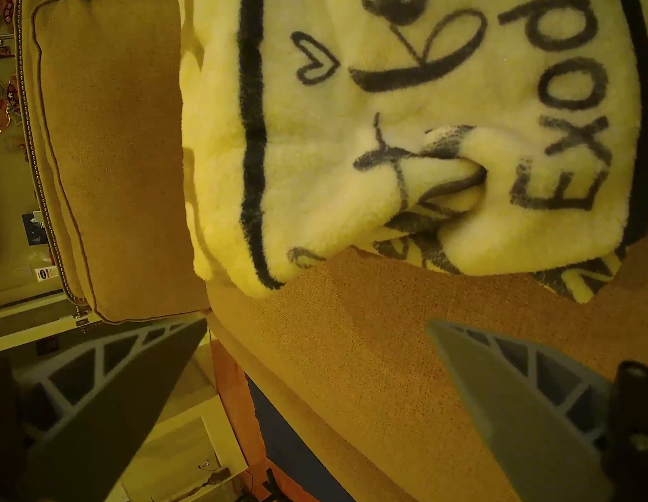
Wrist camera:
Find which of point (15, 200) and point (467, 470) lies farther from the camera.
point (15, 200)

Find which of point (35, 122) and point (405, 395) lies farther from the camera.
point (35, 122)

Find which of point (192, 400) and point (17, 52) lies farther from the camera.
point (192, 400)

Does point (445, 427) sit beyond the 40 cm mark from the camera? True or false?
False

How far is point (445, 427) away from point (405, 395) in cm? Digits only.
4.1

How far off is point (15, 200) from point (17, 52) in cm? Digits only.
152.1

